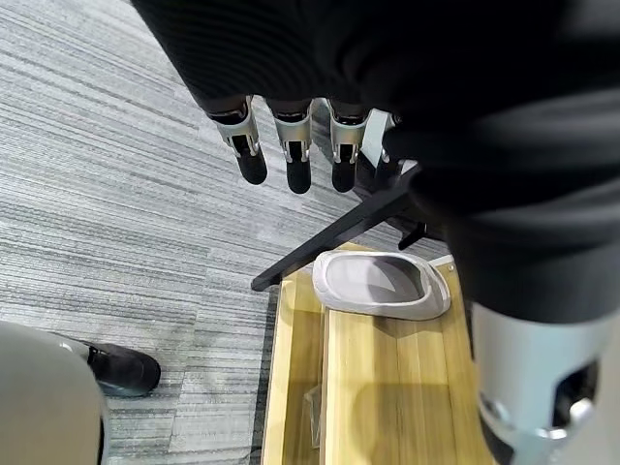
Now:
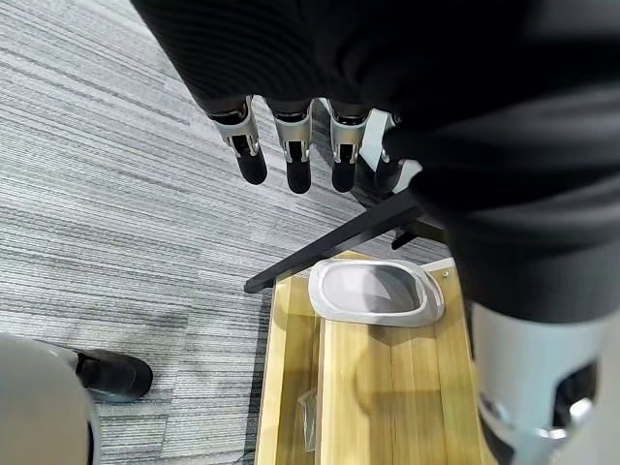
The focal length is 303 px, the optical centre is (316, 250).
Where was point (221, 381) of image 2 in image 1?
[228, 377]
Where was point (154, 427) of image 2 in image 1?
[162, 421]
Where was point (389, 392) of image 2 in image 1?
[396, 384]
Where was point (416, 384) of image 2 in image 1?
[422, 376]
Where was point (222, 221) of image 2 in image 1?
[229, 221]
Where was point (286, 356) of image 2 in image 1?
[292, 352]
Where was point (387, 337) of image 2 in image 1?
[392, 329]
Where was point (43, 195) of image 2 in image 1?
[58, 195]
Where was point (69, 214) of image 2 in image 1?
[83, 213]
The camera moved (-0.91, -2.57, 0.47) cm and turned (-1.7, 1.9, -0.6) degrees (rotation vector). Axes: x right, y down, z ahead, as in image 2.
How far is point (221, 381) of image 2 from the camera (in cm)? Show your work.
In image 1: (228, 377)
Lens distortion: small
Without the rotation = (228, 377) rotated by (1.7, -1.9, 0.6) degrees = (217, 367)
Parallax in y = 367 - 381 = -14 px
Pixels from centre = 367 - 250 = 117 px
Depth = (focal length * move down - pixels from centre * move ahead) / parallax = (303 * (-2.57) - 117 * 0.47) / (-14) = (-778.71 - 54.99) / (-14) = -833.7 / (-14) = 59.6 cm
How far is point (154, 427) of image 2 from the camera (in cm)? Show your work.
In image 1: (162, 421)
Lens distortion: small
Without the rotation = (162, 421) rotated by (1.7, -1.9, 0.6) degrees = (150, 411)
Parallax in y = 411 - 427 = -16 px
Pixels from centre = 411 - 250 = 161 px
Depth = (focal length * move down - pixels from centre * move ahead) / parallax = (303 * (-2.57) - 161 * 0.47) / (-16) = (-778.71 - 75.67) / (-16) = -854.38 / (-16) = 53.4 cm
